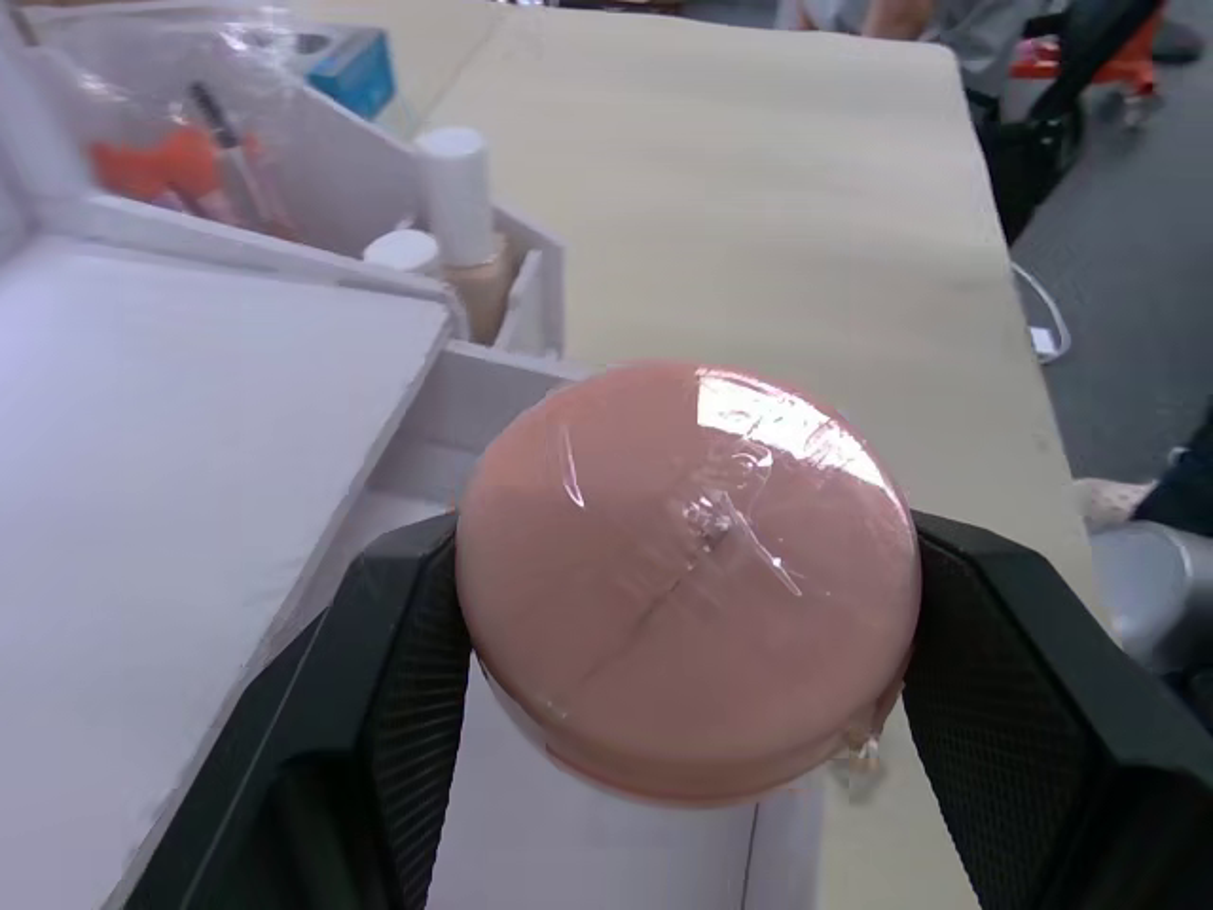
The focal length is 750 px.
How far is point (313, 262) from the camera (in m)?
0.205
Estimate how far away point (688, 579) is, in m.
0.084
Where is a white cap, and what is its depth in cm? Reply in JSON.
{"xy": [452, 156], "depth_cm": 25.9}
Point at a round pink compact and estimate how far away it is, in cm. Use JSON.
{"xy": [688, 548], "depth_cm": 8.6}
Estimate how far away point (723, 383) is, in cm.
10.0
